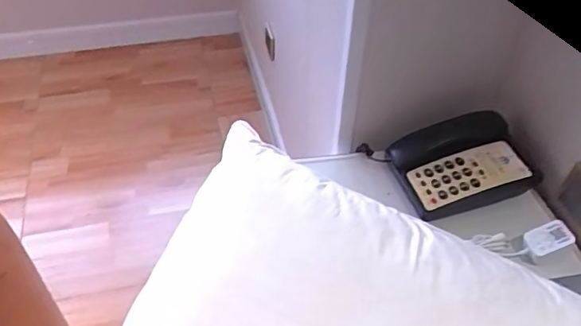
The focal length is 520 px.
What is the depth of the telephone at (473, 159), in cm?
84.1
